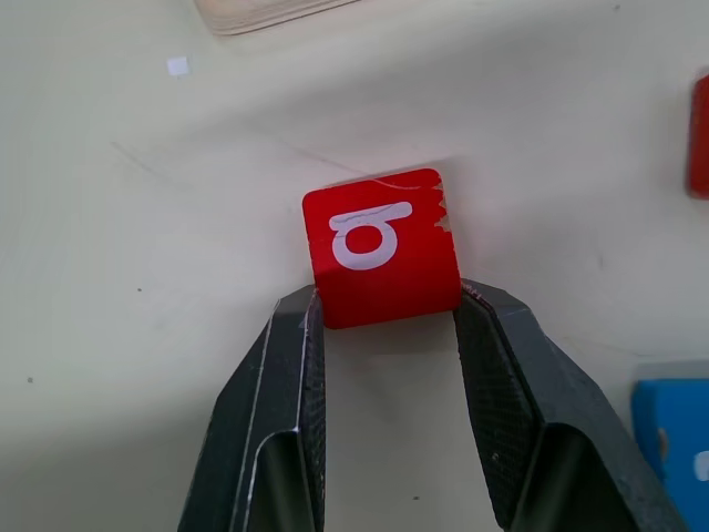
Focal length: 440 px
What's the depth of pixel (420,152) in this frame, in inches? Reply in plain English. Pixel (420,152) has a depth from the camera of 4.2 inches.
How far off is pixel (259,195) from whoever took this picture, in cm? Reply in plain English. From where the picture was taken, pixel (259,195) is about 10.8 centimeters away.
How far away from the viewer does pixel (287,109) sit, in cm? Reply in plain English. Measured from the camera, pixel (287,109) is 11.0 centimeters away.
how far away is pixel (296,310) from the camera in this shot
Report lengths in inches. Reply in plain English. In camera coordinates, pixel (296,310) has a depth of 3.2 inches.
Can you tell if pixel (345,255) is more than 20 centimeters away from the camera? No.
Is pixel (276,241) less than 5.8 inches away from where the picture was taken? Yes.
